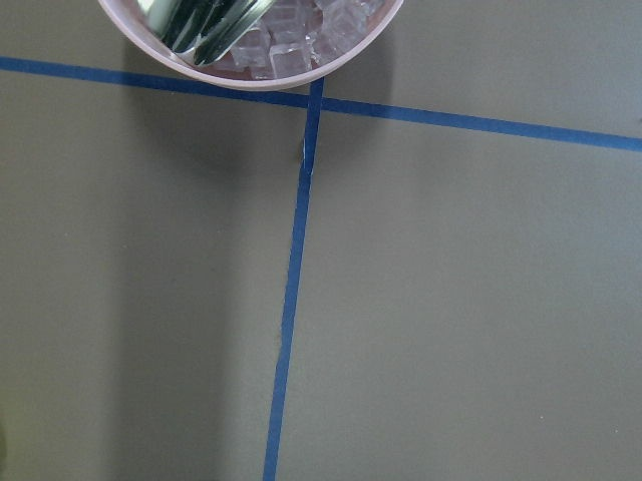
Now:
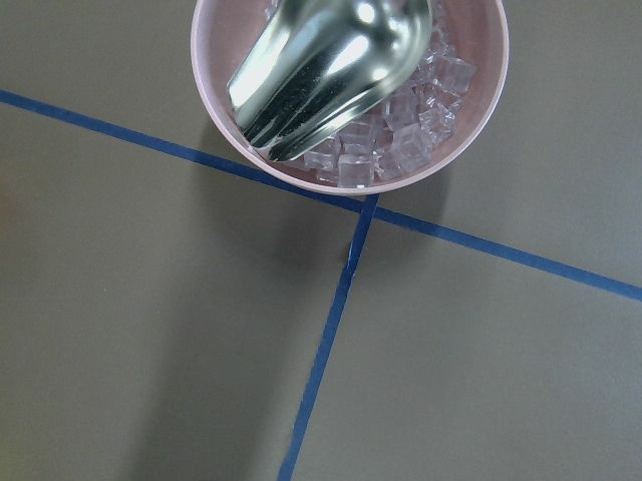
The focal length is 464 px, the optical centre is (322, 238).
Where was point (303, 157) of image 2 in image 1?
[231, 55]
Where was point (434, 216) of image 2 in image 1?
[384, 97]
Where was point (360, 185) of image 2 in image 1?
[298, 75]
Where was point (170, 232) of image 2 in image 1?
[116, 165]
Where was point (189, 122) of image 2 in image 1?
[106, 42]
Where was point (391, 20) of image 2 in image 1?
out of view
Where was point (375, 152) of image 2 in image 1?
[308, 37]
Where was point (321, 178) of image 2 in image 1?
[257, 77]
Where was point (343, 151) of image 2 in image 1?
[274, 42]
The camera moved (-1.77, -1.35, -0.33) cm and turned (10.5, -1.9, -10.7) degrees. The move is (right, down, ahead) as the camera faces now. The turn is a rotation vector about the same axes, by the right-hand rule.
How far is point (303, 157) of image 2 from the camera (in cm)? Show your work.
Match in image 1: (231, 55)
Lens distortion: small
Corrected for the turn = (231, 55) rotated by (-10.5, 1.9, 10.7) degrees = (277, 137)
Parallax in x = 277 - 303 = -26 px
Pixels from centre = 277 - 322 = -45 px
Depth = (focal length * move right - pixels from centre * move ahead) / parallax = (464 * (-1.77) - (-45) * (-0.33)) / (-26) = (-821.28 - 14.85) / (-26) = -836.13 / (-26) = 32.2 cm
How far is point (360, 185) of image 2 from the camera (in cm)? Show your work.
Match in image 1: (298, 75)
Lens distortion: small
Corrected for the turn = (298, 75) rotated by (-10.5, 1.9, 10.7) degrees = (336, 165)
Parallax in x = 336 - 360 = -24 px
Pixels from centre = 336 - 322 = 14 px
Depth = (focal length * move right - pixels from centre * move ahead) / parallax = (464 * (-1.77) - 14 * (-0.33)) / (-24) = (-821.28 - (-4.62)) / (-24) = -816.66 / (-24) = 34.0 cm
